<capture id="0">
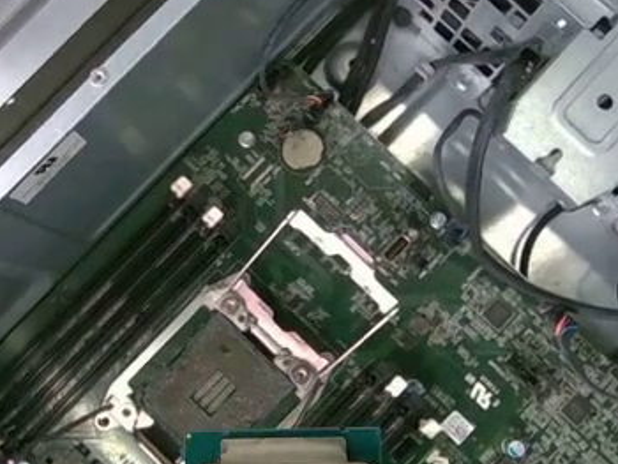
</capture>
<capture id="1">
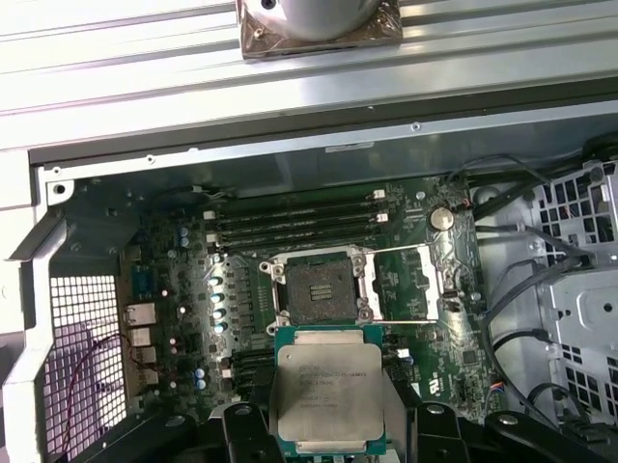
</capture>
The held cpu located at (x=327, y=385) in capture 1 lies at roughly 15.7 centimetres from the camera.
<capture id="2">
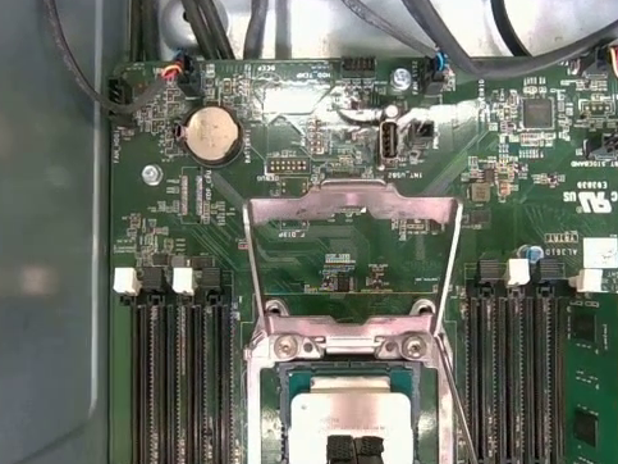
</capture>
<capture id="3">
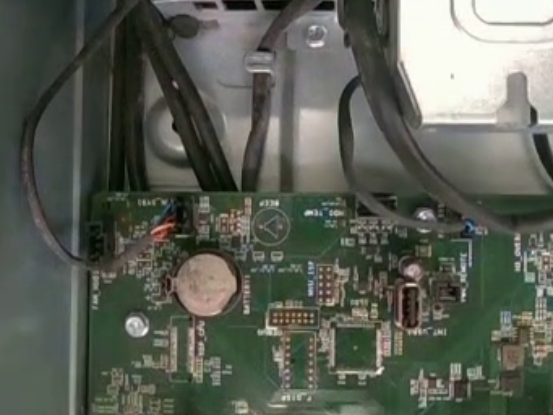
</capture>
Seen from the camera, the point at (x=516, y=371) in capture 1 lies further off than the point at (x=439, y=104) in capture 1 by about 14.6 centimetres.
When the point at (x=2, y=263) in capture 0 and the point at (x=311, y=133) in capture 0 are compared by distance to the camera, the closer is the point at (x=2, y=263) in capture 0.
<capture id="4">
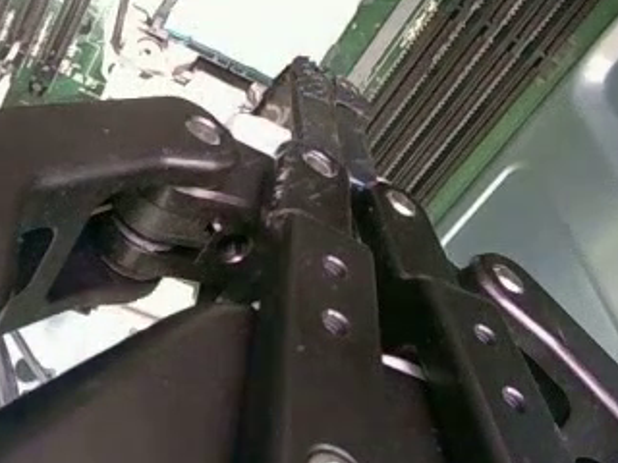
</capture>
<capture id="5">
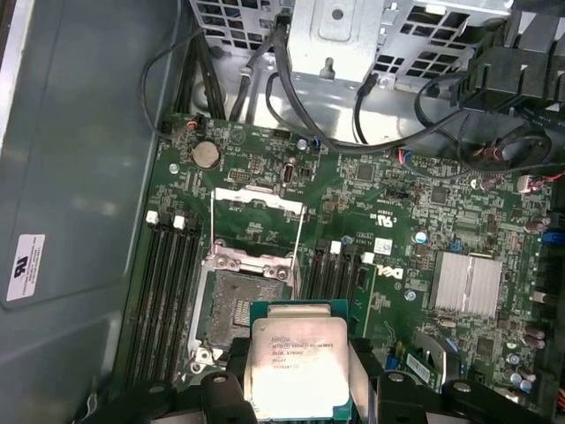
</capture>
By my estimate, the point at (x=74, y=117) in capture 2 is 17.7 centimetres from the camera.
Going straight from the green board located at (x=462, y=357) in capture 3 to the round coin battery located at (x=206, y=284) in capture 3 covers 8.6 centimetres.
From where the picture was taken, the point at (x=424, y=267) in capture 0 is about 34.3 centimetres away.
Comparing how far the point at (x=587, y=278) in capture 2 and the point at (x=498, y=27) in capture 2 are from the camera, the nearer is the point at (x=587, y=278) in capture 2.
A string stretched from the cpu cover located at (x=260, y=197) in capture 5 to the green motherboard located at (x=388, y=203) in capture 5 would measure 9.8 centimetres.
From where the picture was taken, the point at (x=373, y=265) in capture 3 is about 21.0 centimetres away.
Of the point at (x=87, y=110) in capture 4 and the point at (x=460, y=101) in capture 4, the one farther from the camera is the point at (x=460, y=101) in capture 4.
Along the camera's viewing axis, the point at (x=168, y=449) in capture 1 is 9.6 centimetres out.
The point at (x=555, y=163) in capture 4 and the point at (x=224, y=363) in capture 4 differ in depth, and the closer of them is the point at (x=224, y=363) in capture 4.
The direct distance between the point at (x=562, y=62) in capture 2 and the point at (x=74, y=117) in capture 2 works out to 17.8 centimetres.
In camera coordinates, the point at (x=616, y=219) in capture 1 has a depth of 25.9 centimetres.
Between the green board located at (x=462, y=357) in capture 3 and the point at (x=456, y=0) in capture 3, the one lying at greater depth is the green board located at (x=462, y=357) in capture 3.
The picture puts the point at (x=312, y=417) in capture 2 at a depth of 17.6 centimetres.
